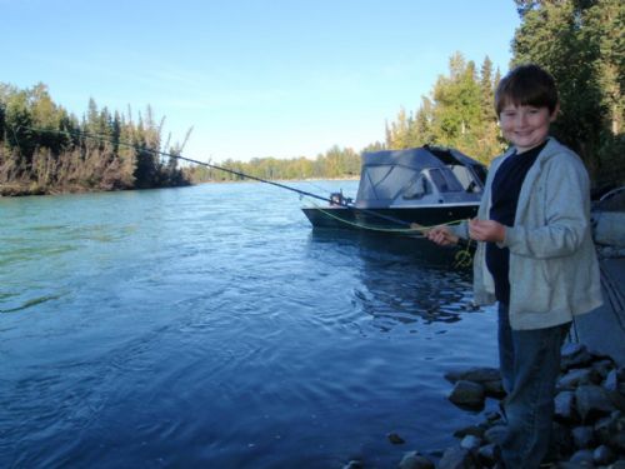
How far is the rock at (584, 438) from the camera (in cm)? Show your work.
Endpoints: (571, 436), (595, 436)
Actual size: about 17.4 cm
Apparent size = 595 - 571 = 24 px
Focal length: about 540 px
Depth = focal length * actual size / apparent size = 540 * 17.4 / 24 = 391.5 cm
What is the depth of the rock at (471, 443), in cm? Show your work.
Endpoints: (460, 442), (480, 442)
Actual size: about 16.6 cm
Apparent size = 480 - 460 = 20 px
Depth = focal length * actual size / apparent size = 540 * 16.6 / 20 = 448.2 cm
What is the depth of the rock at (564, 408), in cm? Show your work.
Endpoints: (566, 390), (566, 422)
Actual size: about 26.2 cm
Apparent size = 422 - 390 = 32 px
Depth = focal length * actual size / apparent size = 540 * 26.2 / 32 = 442.1 cm
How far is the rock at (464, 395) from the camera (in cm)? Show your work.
Endpoints: (448, 395), (485, 395)
Actual size: about 37.6 cm
Apparent size = 485 - 448 = 37 px
Depth = focal length * actual size / apparent size = 540 * 37.6 / 37 = 548.8 cm
